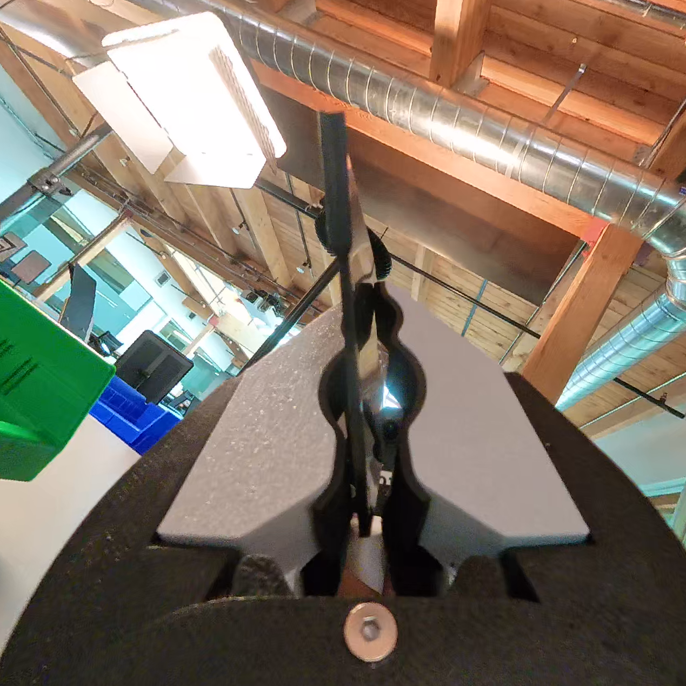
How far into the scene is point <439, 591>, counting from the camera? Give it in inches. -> 4.6 inches
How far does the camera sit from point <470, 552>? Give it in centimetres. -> 6.4 centimetres
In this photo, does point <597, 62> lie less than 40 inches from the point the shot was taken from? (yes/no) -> no
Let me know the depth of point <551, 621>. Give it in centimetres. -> 5.0 centimetres
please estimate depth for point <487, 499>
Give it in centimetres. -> 6.7 centimetres
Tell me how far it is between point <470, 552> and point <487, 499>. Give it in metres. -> 0.008 metres
